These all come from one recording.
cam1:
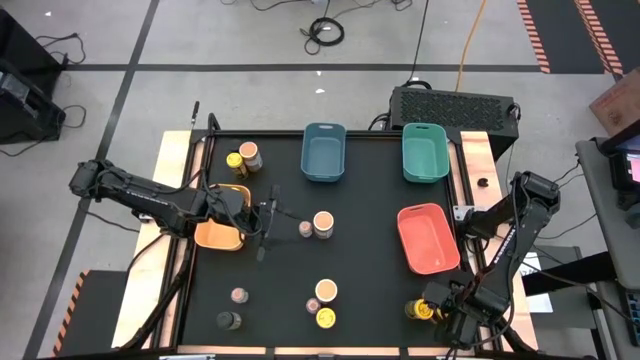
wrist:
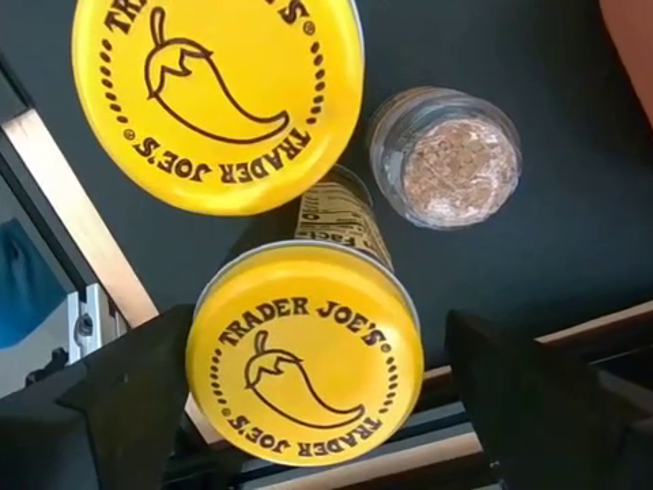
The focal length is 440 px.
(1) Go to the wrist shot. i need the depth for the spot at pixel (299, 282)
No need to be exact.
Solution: 81 mm
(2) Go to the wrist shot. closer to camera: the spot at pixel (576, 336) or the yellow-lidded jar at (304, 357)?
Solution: the yellow-lidded jar at (304, 357)
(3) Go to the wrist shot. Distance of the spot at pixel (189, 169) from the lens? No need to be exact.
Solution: 77 mm
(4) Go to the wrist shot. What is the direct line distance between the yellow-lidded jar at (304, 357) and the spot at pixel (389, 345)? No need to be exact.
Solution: 17 mm
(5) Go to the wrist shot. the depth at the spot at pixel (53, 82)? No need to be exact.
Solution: 166 mm
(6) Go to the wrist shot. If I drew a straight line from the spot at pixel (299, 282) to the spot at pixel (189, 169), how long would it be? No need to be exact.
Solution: 29 mm
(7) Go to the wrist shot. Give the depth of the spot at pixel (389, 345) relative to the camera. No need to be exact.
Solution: 85 mm
